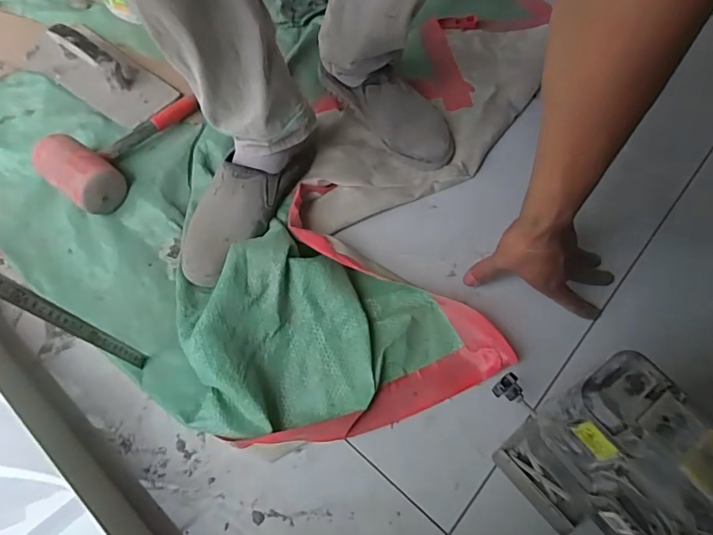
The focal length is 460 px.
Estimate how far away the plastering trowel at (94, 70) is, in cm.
75.3
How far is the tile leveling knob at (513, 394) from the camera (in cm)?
48.8
